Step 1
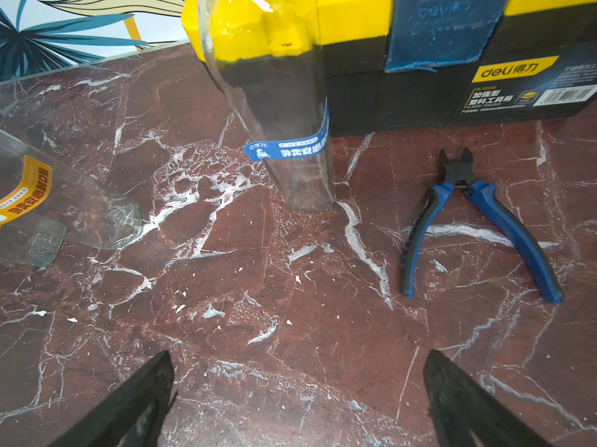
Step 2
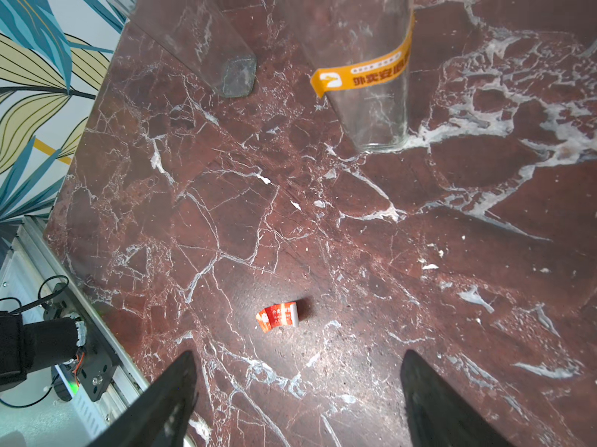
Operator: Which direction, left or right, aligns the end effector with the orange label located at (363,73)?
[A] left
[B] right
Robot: B
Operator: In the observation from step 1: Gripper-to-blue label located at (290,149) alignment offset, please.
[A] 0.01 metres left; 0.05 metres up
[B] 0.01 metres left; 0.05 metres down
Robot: A
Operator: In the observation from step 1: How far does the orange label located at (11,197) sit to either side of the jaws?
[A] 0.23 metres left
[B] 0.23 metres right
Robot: A
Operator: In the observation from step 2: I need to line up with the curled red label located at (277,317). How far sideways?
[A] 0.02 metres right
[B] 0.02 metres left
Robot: B
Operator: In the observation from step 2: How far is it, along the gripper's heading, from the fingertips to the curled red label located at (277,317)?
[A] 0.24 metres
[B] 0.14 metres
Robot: B
